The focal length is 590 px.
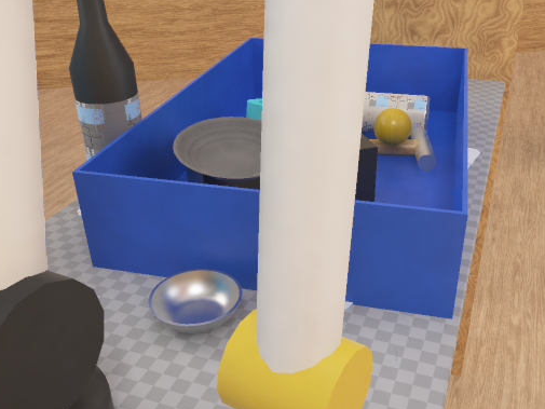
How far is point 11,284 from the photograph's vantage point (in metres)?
0.379

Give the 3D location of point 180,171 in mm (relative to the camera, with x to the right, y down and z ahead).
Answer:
(-134, -49, 878)

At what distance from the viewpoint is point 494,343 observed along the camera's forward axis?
5.764 feet

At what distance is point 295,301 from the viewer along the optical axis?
27.6 centimetres

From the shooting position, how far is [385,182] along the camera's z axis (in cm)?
84.0

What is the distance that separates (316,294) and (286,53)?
0.110m

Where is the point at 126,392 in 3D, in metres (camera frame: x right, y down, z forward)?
(-0.125, 0.162, 0.515)

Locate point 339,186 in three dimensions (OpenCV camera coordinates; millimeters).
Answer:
(29, -8, 257)

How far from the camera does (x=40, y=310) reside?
381mm

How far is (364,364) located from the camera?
31.2 cm

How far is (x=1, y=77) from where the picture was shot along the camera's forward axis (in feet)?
1.125

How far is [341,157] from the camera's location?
251 millimetres

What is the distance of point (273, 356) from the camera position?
293 mm
